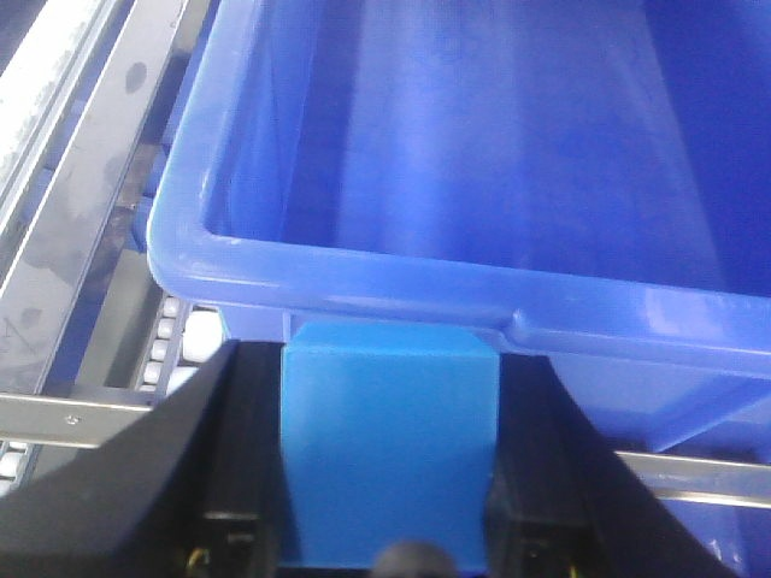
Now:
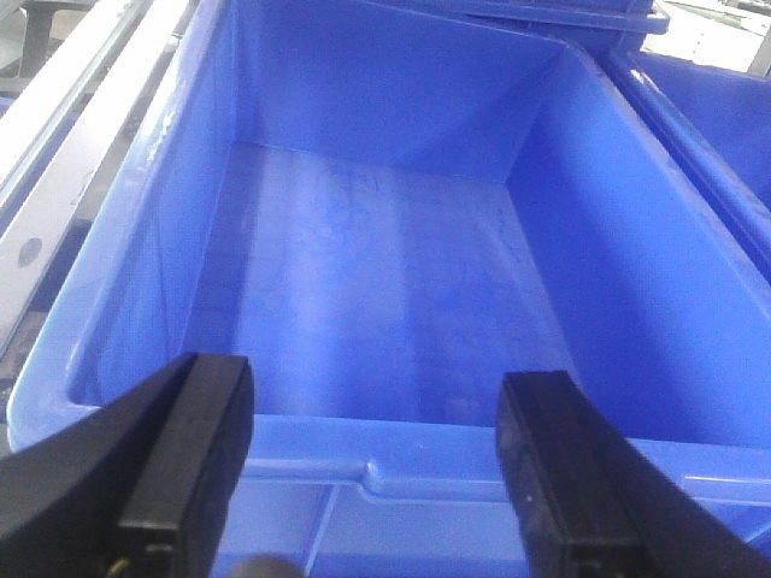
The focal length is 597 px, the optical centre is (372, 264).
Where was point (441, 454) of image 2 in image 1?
[593, 308]
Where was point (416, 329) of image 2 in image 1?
[530, 173]
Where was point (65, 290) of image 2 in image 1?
[189, 114]
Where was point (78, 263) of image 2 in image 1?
[199, 84]
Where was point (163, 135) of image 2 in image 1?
out of view
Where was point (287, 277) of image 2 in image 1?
[393, 112]
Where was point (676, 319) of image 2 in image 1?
out of view
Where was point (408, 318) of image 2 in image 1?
[523, 161]
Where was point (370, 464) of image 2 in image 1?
[516, 314]
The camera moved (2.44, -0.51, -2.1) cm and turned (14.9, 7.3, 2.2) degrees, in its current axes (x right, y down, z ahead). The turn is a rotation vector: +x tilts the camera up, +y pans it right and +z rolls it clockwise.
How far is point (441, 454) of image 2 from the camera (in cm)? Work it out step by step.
In image 1: (593, 308)
Lens distortion: small
Corrected for the turn = (593, 308) rotated by (-14.9, -7.3, -2.2) degrees = (523, 459)
Parallax in x = 523 - 441 = 82 px
Pixels from centre = 523 - 372 = 151 px
Depth = (focal length * move right - pixels from centre * move ahead) / parallax = (597 * 2.44 - 151 * (-2.1)) / 82 = (1456.68 - (-317.1)) / 82 = 1773.78 / 82 = 21.6 cm
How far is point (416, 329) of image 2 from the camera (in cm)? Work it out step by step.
In image 1: (530, 173)
Lens distortion: small
Corrected for the turn = (530, 173) rotated by (-14.9, -7.3, -2.2) degrees = (449, 325)
Parallax in x = 449 - 416 = 33 px
Pixels from centre = 449 - 372 = 77 px
Depth = (focal length * move right - pixels from centre * move ahead) / parallax = (597 * 2.44 - 77 * (-2.1)) / 33 = (1456.68 - (-161.7)) / 33 = 1618.38 / 33 = 49.0 cm
